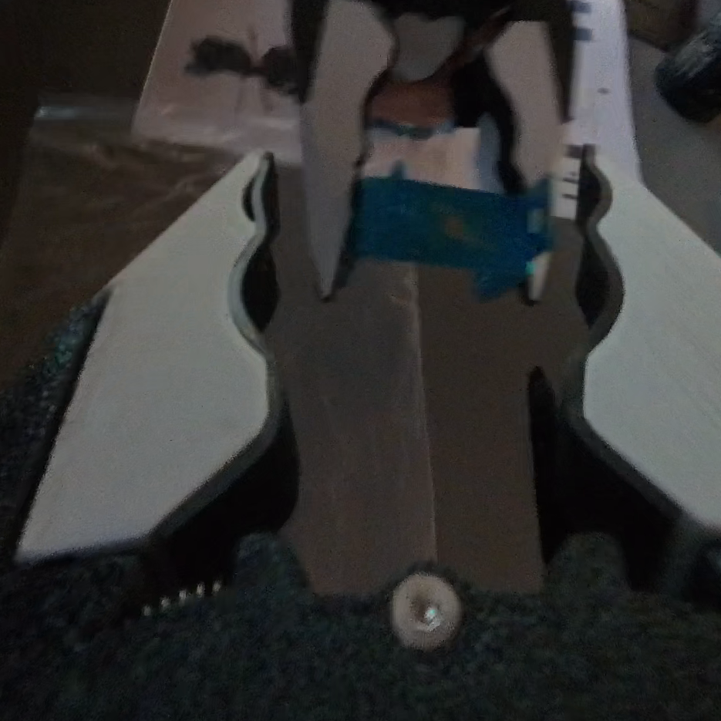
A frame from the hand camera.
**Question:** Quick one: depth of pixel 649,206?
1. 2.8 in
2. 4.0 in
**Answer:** 2

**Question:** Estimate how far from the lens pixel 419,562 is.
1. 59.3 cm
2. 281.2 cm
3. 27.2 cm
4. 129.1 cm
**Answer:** 3

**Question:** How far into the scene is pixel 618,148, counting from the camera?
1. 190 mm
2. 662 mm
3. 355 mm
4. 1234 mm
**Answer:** 3

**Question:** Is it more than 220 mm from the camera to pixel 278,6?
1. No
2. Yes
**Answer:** 2

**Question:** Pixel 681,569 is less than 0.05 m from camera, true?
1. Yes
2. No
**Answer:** 2

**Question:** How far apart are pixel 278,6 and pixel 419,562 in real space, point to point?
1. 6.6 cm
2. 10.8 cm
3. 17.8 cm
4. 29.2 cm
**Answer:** 4

